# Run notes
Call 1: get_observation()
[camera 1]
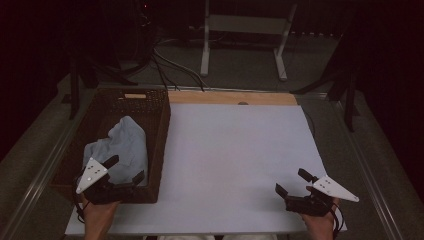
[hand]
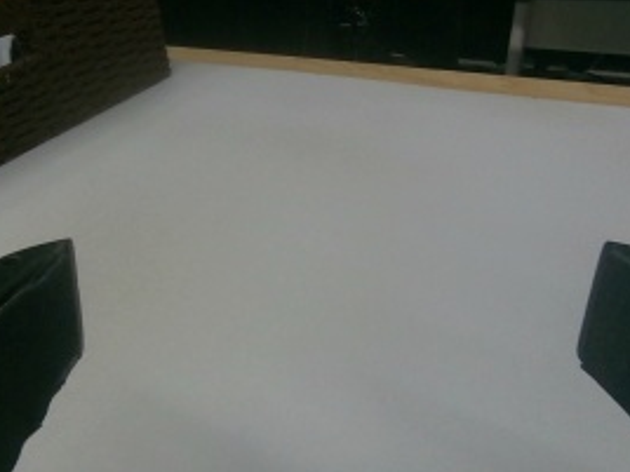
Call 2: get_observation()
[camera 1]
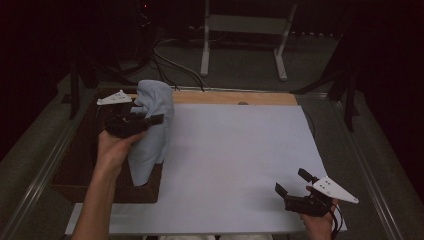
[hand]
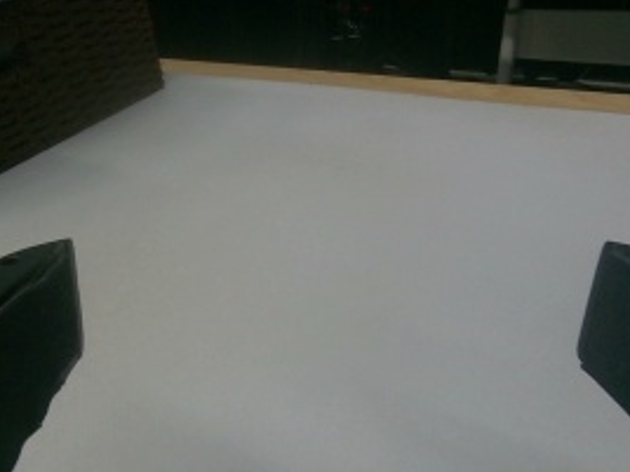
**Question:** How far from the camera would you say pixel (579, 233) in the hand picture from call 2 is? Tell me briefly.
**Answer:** Roughly 287 millimeters from the viewpoint.

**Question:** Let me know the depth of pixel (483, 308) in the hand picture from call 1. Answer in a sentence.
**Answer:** I'd say 243 millimeters.

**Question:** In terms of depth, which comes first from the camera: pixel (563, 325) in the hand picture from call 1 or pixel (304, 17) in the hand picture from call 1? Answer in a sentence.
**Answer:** That would be pixel (563, 325) in the hand picture from call 1.

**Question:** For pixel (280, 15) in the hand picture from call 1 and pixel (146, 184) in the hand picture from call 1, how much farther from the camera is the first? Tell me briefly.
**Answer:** by 1341 millimeters

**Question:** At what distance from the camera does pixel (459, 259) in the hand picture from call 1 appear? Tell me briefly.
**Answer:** Somewhere near 272 millimeters.

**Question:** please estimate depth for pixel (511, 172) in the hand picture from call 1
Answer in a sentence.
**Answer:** It's roughly 337 millimeters from the lens.

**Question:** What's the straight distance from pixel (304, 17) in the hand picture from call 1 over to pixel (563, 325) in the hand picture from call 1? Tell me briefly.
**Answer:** Estimated: 1649 millimeters.

